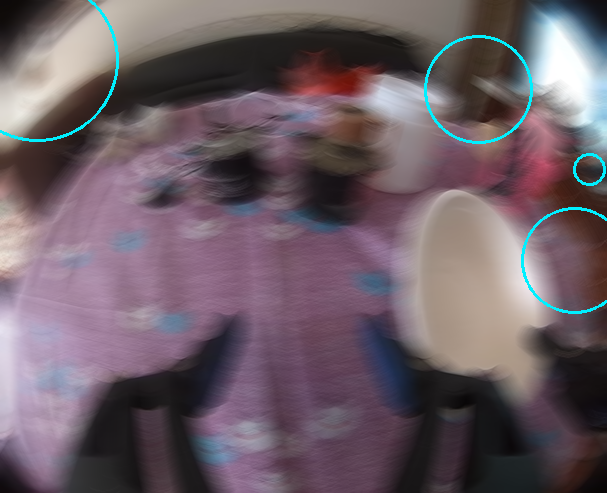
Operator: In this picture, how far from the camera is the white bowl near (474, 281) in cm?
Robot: 15.2
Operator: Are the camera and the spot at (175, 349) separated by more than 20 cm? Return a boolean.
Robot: False
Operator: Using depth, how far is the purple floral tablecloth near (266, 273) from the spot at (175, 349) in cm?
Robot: 8.7
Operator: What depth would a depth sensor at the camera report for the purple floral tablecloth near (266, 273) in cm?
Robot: 16.7
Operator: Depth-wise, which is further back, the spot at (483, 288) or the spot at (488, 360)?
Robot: spot at (483, 288)
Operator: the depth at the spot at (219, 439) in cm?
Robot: 10.4
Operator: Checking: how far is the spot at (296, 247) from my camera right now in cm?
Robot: 18.2
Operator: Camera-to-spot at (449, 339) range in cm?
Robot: 13.5
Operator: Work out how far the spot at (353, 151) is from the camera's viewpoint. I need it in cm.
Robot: 16.5
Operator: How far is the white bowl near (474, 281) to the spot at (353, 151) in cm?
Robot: 14.4
